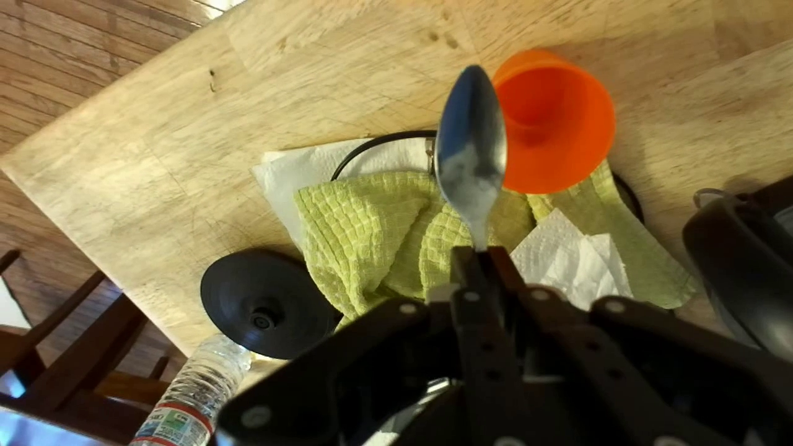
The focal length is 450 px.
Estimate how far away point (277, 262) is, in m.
0.43
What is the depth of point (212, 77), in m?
0.36
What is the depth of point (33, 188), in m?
0.45
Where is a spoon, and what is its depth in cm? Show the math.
Pixel: (472, 142)
Edges: (466, 224), (475, 65)
Size in the image = √((475 − 466)² + (224 − 65)²) = 159 px
Physical size ≈ 5.5 cm
Depth = focal length × physical size ÷ size in the image = 450 × 5.5 ÷ 159 = 15.6 cm
